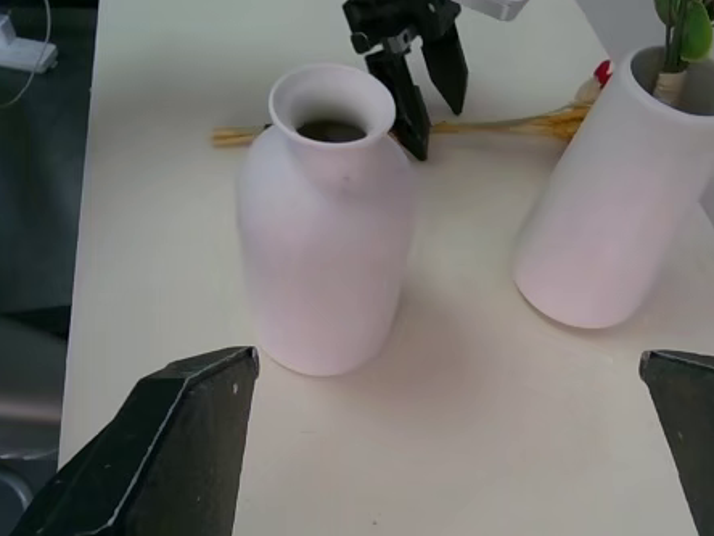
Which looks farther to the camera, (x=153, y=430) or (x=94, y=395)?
(x=94, y=395)

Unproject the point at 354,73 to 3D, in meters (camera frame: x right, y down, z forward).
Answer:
(-0.001, -0.074, 0.247)

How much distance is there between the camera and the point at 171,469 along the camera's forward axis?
0.067 metres

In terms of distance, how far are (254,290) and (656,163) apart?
187 millimetres

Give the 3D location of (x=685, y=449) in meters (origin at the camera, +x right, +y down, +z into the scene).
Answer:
(0.047, 0.026, 0.086)

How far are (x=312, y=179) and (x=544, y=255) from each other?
156mm

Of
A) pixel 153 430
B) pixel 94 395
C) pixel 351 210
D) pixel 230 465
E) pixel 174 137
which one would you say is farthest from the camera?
pixel 174 137

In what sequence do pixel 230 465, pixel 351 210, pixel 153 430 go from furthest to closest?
1. pixel 351 210
2. pixel 230 465
3. pixel 153 430

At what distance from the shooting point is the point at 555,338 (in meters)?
0.351

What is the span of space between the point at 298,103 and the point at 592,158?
14.0 centimetres

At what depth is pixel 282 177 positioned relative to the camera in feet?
0.791

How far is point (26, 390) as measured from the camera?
46.2 cm

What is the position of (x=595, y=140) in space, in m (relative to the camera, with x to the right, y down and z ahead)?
(0.109, -0.058, 0.288)

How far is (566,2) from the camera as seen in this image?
1.793 ft

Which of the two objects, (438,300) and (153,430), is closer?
(153,430)

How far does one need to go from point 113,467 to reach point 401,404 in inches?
10.34

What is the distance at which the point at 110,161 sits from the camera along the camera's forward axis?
397 mm

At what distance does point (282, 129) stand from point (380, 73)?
18.4 cm

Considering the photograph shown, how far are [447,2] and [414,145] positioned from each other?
8.7cm

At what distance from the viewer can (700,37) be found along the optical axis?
0.260m

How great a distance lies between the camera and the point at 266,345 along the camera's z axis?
0.320 metres

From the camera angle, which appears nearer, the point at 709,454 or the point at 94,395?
the point at 709,454

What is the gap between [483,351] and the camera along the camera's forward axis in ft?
1.119
